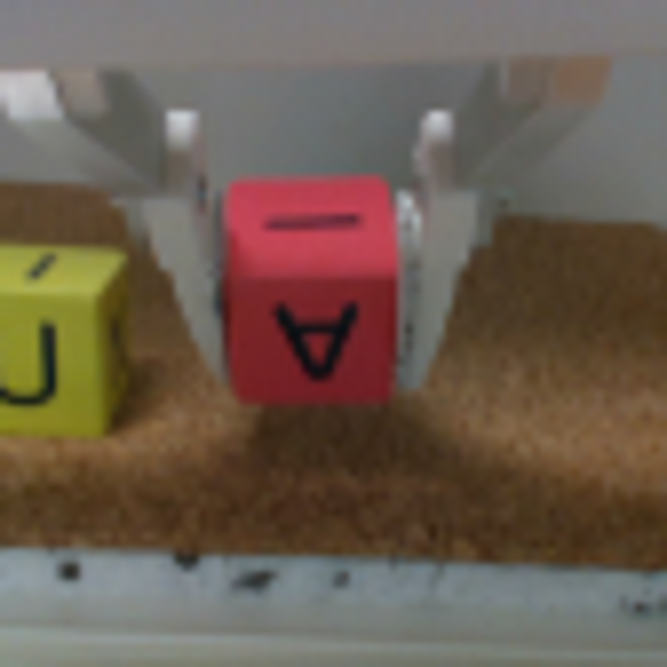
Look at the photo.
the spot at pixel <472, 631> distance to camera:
0.15 metres.
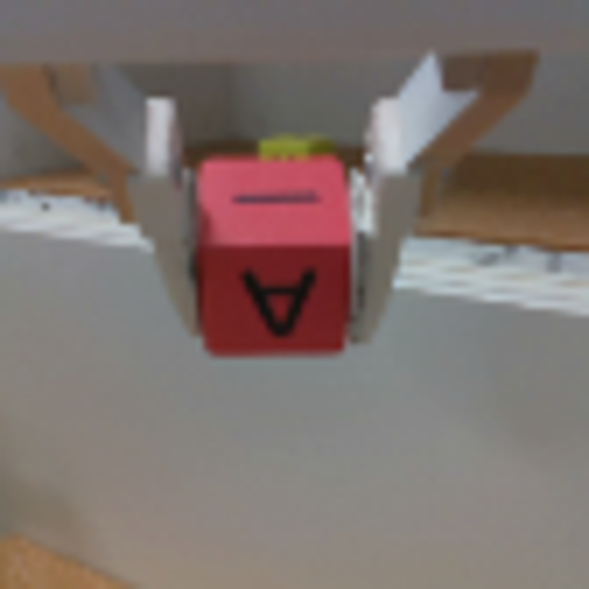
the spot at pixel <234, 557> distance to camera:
0.43 metres.
